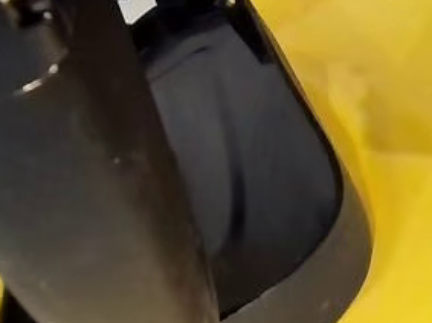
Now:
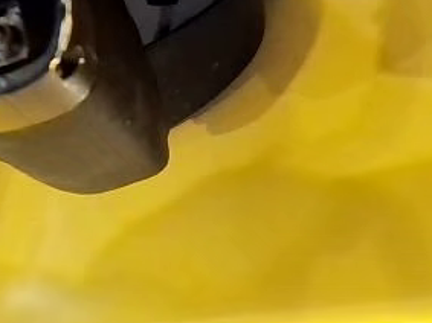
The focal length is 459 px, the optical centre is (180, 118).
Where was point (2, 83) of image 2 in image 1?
moved
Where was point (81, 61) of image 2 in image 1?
on the gripper
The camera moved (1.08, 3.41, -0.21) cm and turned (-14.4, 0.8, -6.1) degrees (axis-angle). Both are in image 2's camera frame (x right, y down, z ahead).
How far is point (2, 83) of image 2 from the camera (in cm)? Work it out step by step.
Same point in image 1: it moved, so can't triangulate
Depth by eye ~ 5.7 cm
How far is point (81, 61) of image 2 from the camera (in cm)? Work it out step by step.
Same point in image 1: it moves with the camera, so can't triangulate
Depth by eye ~ 5.8 cm
